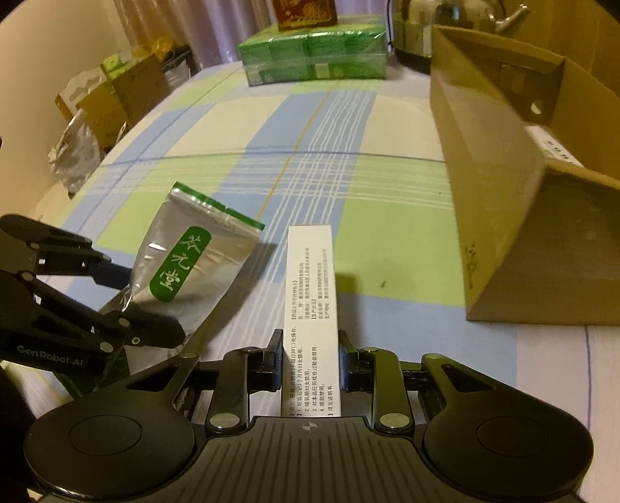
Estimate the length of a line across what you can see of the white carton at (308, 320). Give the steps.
Real size ≈ 2.4 cm
Opposite edges: (284, 320), (336, 320)
Size in the image = 336 − 284 = 52 px
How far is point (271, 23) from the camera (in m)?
1.067
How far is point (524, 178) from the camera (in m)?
0.094
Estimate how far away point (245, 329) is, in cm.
20.5
